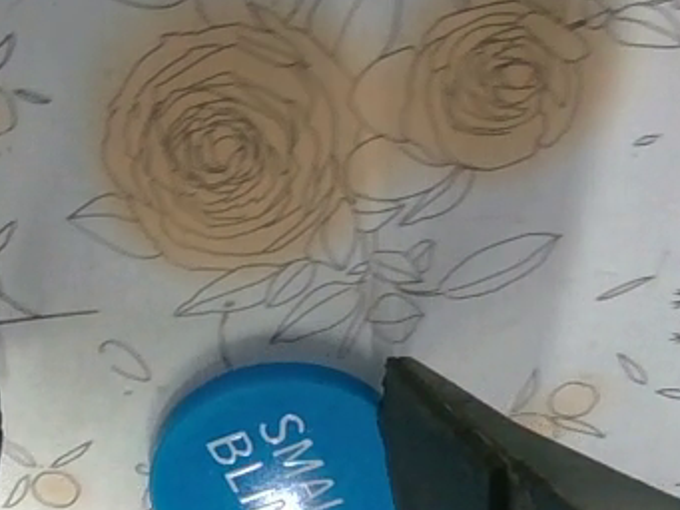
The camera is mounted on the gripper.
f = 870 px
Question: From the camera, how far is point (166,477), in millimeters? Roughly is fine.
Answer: 154 mm

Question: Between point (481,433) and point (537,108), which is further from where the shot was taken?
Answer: point (537,108)

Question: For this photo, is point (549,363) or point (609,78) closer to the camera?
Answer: point (609,78)

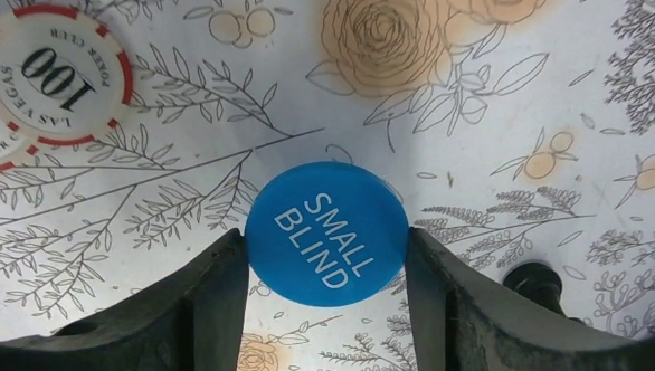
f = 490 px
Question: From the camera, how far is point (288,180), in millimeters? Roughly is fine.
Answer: 138 mm

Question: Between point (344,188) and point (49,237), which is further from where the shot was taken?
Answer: point (49,237)

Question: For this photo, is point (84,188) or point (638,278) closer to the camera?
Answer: point (84,188)

